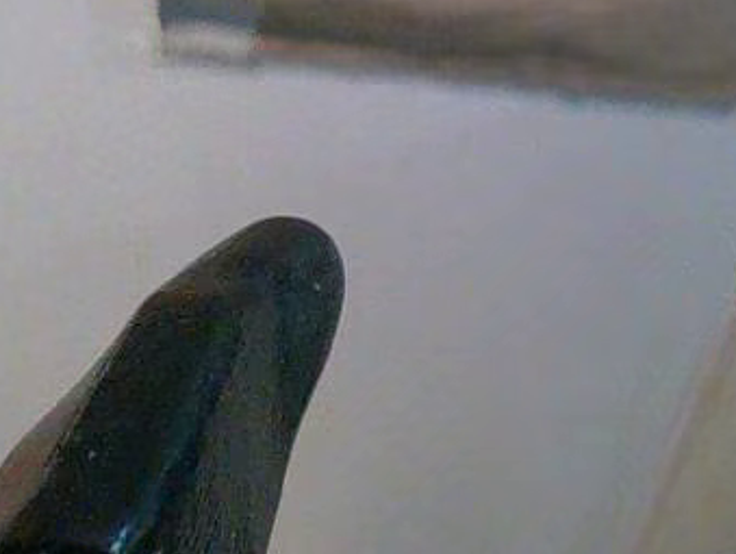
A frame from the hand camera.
farther from camera: the point at (569, 198) or the point at (641, 392)?
the point at (641, 392)
What is the Euclidean distance between the point at (556, 231) and the point at (68, 127)? Spell it out.
twenty-six centimetres
Is the point at (556, 231) more distant from the camera than 24 centimetres? (yes/no)
yes
What is the depth value of the point at (229, 187)? Spell it out.
forty-eight centimetres
How far off is the point at (420, 20) from whoever took this picture? Spell it out.
forty centimetres
